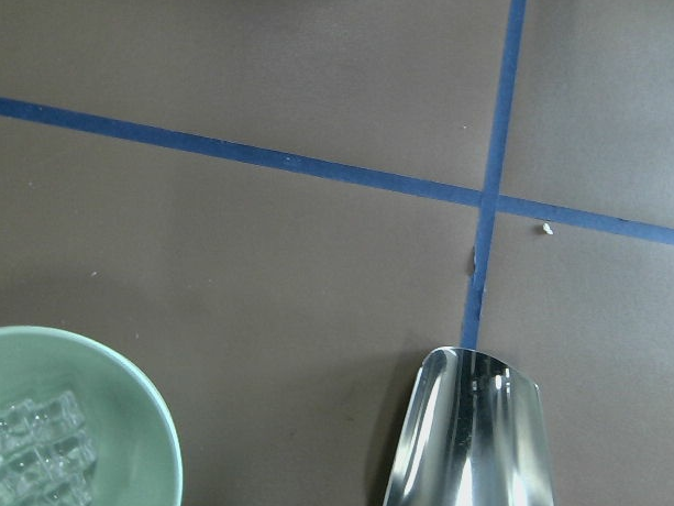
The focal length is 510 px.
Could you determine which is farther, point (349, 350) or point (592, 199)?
point (592, 199)

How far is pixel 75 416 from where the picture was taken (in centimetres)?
26.3

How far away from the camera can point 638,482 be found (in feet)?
1.012

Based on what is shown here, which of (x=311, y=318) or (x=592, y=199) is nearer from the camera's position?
(x=311, y=318)

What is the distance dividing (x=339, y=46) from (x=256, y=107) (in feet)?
0.203

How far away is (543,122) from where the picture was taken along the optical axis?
316mm

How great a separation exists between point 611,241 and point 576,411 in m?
0.107

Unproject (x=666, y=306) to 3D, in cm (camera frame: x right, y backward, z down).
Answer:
(20.6, -31.9, 3.3)

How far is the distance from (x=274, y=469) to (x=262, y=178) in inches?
6.38

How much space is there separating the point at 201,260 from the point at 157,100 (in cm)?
9.4

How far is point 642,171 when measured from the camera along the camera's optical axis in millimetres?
323

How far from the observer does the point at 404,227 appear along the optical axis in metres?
0.300

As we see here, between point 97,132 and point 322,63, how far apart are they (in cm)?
13.4

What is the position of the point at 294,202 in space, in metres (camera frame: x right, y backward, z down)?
(-0.025, -0.292, -0.029)

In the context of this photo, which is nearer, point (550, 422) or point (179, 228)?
point (179, 228)

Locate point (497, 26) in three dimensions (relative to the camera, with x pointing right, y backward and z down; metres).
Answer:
(0.100, -0.316, -0.141)

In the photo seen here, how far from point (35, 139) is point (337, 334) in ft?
0.649

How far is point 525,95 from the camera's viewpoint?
316 mm

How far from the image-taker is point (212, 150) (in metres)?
0.288

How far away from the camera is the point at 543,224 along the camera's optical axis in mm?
311

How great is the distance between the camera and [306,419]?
0.934 feet
